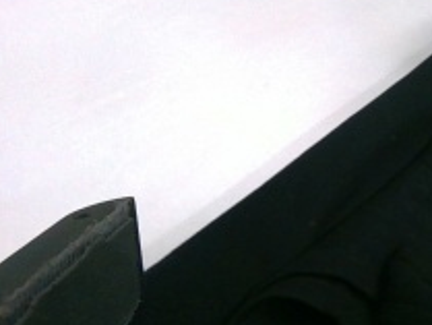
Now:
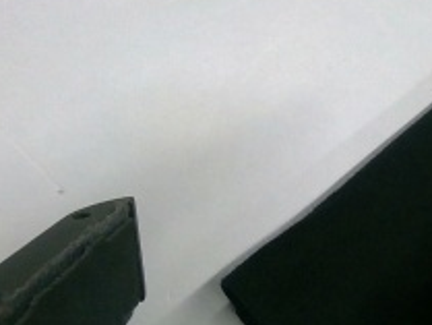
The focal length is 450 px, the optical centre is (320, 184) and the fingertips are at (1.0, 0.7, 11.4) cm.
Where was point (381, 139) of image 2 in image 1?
[205, 222]
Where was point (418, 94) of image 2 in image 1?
[244, 184]
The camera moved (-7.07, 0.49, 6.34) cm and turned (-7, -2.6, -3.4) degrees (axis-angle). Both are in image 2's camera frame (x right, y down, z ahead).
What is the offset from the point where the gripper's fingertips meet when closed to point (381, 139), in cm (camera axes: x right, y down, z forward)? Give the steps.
Match in image 1: (205, 222)
Lens distortion: small
With the camera's turn undone = (205, 222) rotated by (7, 2.6, 3.4) degrees = (226, 161)
Parallax in x = 226 - 381 = -155 px
Pixels from centre = 226 - 320 = -94 px
Depth = (focal length · move right - pixels from centre · move ahead) / parallax = (450 · (-7.07) - (-94) · 6.34) / (-155) = (-3181.5 - (-595.96)) / (-155) = -2585.54 / (-155) = 16.7 cm
Right of the camera = (x - centre x) · depth / focal length = (381 - 320) · 16.7 / 450 = 2.3 cm
Down from the camera = (y - centre y) · depth / focal length = (139 - 184) · 16.7 / 450 = -1.7 cm
Offset = (right, down, depth) - fingertips = (2.3, -1.7, 16.7) - (1.0, 0.7, 11.4) = (1.3, -2.4, 5.3) cm
If I closed now, would that point be between the fingertips? no
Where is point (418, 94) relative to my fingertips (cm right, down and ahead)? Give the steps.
Match in image 1: (244, 184)
Lens distortion: small
With the camera's turn undone = (244, 184) rotated by (7, 2.6, 3.4) degrees = (266, 125)
Parallax in x = 266 - 418 = -152 px
Pixels from centre = 266 - 320 = -54 px
Depth = (focal length · move right - pixels from centre · move ahead) / parallax = (450 · (-7.07) - (-54) · 6.34) / (-152) = (-3181.5 - (-342.36)) / (-152) = -2839.14 / (-152) = 18.7 cm
Right of the camera = (x - centre x) · depth / focal length = (418 - 320) · 18.7 / 450 = 4.1 cm
Down from the camera = (y - centre y) · depth / focal length = (94 - 184) · 18.7 / 450 = -3.7 cm
Offset = (right, down, depth) - fingertips = (4.1, -3.7, 18.7) - (1.0, 0.7, 11.4) = (3.1, -4.4, 7.3) cm
If I closed now, would that point be between the fingertips? no
